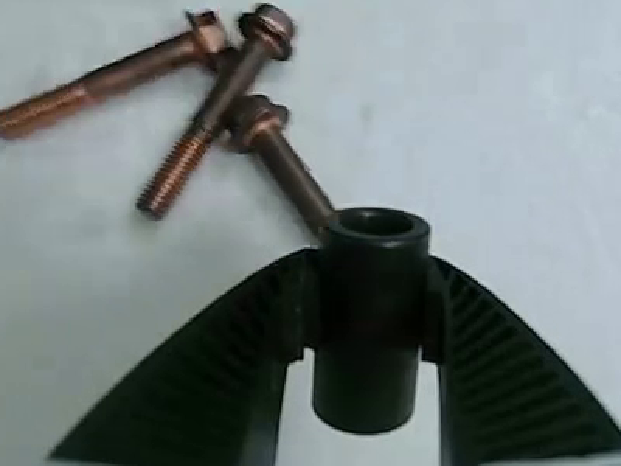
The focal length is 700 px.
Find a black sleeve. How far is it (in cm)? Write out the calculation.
Position in the image: (368, 326)
Edges: (361, 433), (383, 209)
Size in pixels = √((383 - 361)² + (433 - 209)²) = 225 px
Actual size ≈ 4.3 cm
Depth = focal length · actual size / size in pixels = 700 · 4.3 / 225 = 13.4 cm
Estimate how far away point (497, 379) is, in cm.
9.9
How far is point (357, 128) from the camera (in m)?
0.221
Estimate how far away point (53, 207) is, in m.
0.206
